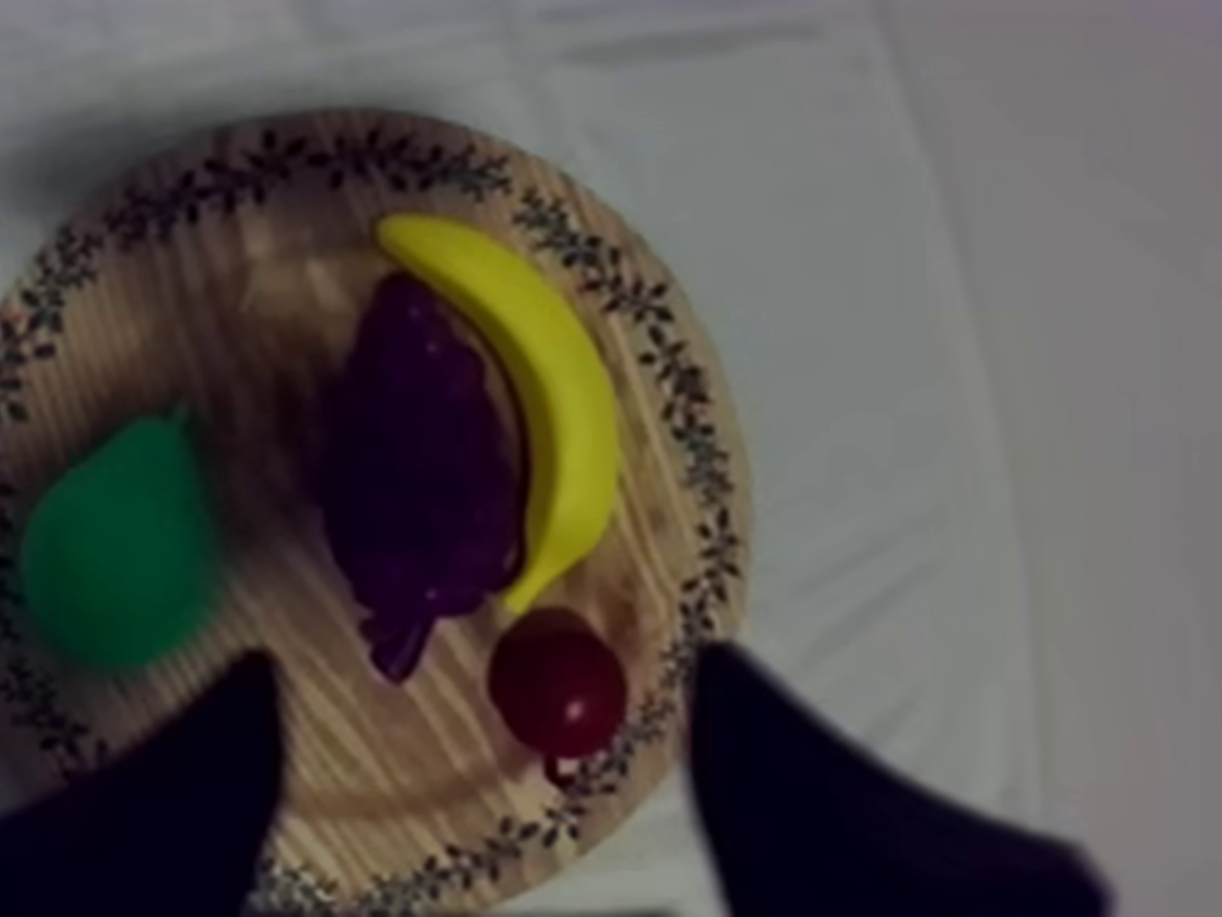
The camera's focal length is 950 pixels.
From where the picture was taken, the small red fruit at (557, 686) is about 32.5 cm away.
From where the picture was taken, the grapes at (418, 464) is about 29.2 cm away.
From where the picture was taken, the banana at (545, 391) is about 32.0 cm away.
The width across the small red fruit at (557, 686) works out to 4.7 cm.
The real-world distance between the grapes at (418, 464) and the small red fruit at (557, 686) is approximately 9.5 cm.
